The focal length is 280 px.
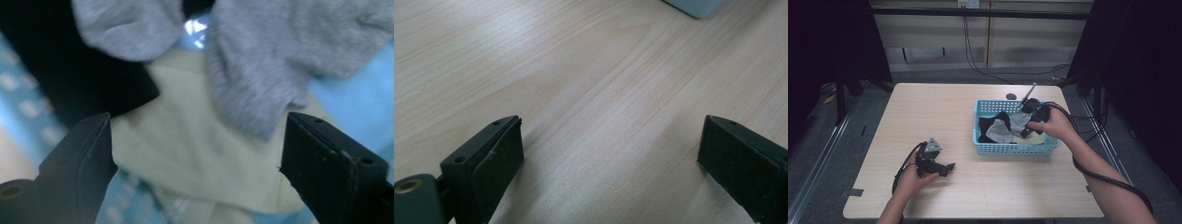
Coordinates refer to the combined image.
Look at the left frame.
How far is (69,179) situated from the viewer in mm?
64

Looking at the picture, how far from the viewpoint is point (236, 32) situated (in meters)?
0.176

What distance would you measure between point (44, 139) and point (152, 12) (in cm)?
10.1

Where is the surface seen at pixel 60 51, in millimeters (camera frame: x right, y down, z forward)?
(-75, -33, 149)

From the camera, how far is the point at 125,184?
0.153 meters

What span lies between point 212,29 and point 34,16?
0.340ft

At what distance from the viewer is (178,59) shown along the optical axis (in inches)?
7.02

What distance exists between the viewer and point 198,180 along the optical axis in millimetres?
183

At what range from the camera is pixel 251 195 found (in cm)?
18.7

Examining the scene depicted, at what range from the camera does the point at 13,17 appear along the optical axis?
0.141m

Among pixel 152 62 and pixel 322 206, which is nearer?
pixel 322 206

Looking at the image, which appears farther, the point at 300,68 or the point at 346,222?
the point at 300,68

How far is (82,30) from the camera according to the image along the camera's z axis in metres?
0.158

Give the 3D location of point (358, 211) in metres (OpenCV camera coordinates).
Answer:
(0.039, 0.024, 0.072)

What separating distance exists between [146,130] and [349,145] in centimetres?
12.2

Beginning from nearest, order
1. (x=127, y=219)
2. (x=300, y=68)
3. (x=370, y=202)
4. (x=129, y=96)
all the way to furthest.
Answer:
(x=370, y=202) → (x=127, y=219) → (x=129, y=96) → (x=300, y=68)

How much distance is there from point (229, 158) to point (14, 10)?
0.151 m
